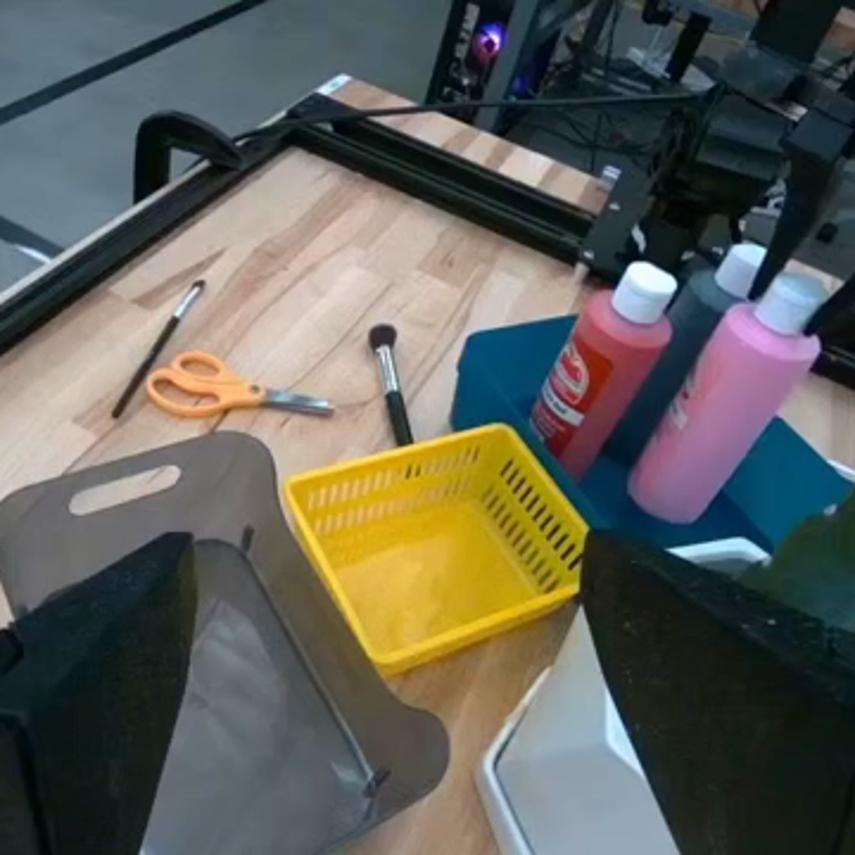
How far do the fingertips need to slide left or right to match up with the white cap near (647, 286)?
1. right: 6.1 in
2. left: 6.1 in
1
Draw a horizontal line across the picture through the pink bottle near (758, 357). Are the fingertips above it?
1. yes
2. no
2
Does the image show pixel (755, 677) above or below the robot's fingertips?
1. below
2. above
1
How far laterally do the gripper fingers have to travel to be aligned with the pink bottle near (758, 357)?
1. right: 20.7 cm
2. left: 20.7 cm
1
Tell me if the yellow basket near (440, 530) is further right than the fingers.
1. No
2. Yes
2
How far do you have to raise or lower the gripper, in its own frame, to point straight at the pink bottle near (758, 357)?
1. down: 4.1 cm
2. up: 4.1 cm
1
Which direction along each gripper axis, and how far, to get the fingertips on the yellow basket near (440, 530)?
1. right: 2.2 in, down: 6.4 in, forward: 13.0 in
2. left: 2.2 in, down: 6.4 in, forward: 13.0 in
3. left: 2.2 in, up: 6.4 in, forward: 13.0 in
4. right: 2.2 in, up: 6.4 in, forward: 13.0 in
1
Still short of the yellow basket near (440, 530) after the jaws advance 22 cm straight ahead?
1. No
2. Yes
2
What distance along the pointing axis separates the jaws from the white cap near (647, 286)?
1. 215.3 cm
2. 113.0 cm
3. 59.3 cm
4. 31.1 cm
4
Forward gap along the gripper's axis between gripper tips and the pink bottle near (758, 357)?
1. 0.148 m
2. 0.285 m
2
